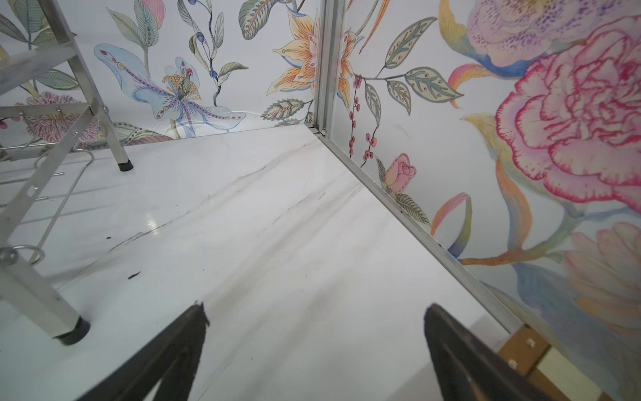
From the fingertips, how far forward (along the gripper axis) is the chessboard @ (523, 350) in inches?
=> 1.1
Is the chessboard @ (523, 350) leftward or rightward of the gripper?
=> right
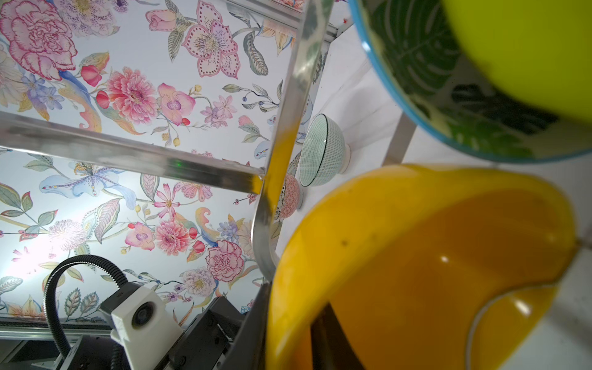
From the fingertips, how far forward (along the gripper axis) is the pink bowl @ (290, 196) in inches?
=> 13.4
